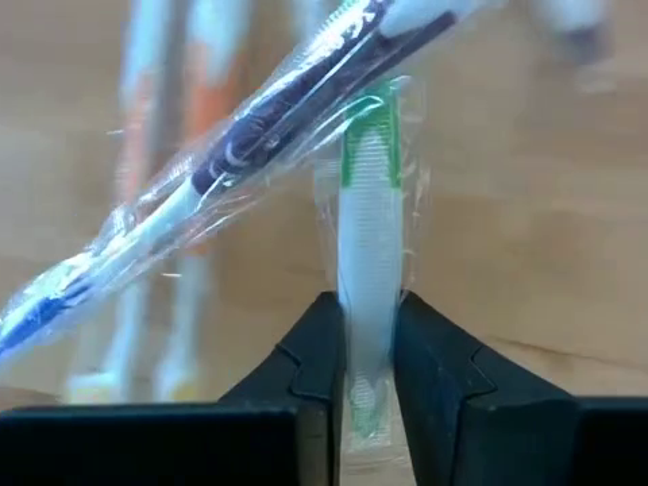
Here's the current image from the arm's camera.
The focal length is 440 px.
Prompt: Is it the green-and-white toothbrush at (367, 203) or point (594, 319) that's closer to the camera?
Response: the green-and-white toothbrush at (367, 203)

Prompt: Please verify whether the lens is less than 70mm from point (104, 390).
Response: nope

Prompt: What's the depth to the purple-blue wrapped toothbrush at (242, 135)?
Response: around 114mm

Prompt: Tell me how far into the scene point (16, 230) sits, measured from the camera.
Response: around 147mm

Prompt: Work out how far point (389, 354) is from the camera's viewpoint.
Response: around 99mm

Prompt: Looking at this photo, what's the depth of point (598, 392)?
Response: around 150mm

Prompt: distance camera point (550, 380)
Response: around 150mm

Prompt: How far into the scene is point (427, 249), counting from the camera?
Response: around 142mm

